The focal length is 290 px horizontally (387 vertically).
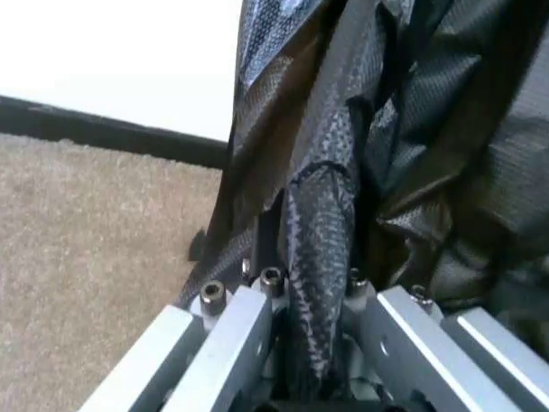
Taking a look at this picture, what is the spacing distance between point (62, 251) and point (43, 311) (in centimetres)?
6.3

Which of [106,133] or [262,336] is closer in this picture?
[262,336]

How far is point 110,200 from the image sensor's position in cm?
45.2

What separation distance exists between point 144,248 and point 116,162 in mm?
126

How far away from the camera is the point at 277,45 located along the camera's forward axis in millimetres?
120

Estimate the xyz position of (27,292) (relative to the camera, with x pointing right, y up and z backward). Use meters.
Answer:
(-0.309, -0.081, -0.360)

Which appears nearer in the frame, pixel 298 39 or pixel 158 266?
pixel 298 39

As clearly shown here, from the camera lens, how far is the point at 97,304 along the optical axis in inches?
15.18

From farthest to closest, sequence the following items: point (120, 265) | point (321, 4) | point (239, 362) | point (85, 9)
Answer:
point (120, 265) > point (85, 9) > point (321, 4) > point (239, 362)

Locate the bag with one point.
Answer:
(319, 258)

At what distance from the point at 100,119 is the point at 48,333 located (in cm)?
24.0

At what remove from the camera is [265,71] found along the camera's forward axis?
0.400ft

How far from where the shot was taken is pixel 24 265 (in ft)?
1.215

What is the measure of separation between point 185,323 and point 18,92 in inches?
19.23

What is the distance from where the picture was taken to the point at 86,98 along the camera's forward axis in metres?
0.426

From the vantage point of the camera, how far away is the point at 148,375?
0.062 meters

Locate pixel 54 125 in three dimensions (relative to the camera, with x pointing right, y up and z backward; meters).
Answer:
(-0.334, 0.092, -0.437)

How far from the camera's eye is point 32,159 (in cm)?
42.7
